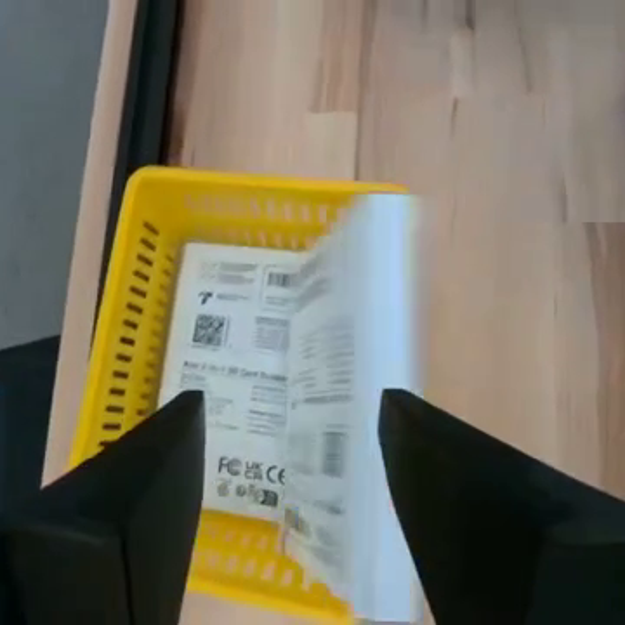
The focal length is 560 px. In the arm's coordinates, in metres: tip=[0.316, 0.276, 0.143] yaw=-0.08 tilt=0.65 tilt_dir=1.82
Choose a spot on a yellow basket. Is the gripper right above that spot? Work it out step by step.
Yellow basket: at (143, 261)
Spot straight below the gripper: (340, 439)
Gap right in the image ≈ -0.079 m
Gap up in the image ≈ 0.074 m
Image right, in the arm's axes = (cos(yaw), sin(yaw)) = (cos(-0.08), sin(-0.08)) = (0.997, -0.080)
Image up, in the arm's axes = (-sin(yaw), cos(yaw)) = (0.080, 0.997)
Move = gap right · image right + gap up · image up = -0.079 · (0.997, -0.080) + 0.074 · (0.080, 0.997) = (-0.073, 0.080) m
New position = tip + move = (0.316, 0.276) + (-0.073, 0.080) = (0.243, 0.356) m
Length of the move = √((-0.073)² + 0.080²) = 0.108 m
Lined up (within 0.02 m)? 0.108 ≥ 0.02, so no
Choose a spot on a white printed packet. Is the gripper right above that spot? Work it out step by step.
White printed packet: at (365, 349)
Spot straight below the gripper: (340, 439)
Gap right in the image ≈ 0.011 m
Gap up in the image ≈ 0.031 m
Image right, in the arm's axes = (cos(yaw), sin(yaw)) = (cos(-0.08), sin(-0.08)) = (0.997, -0.080)
Image up, in the arm's axes = (-sin(yaw), cos(yaw)) = (0.080, 0.997)
Move = gap right · image right + gap up · image up = 0.011 · (0.997, -0.080) + 0.031 · (0.080, 0.997) = (0.013, 0.030) m
New position = tip + move = (0.316, 0.276) + (0.013, 0.030) = (0.329, 0.306) m
Length of the move = √(0.013² + 0.030²) = 0.033 m
Lined up (within 0.02 m)? 0.033 ≥ 0.02, so no
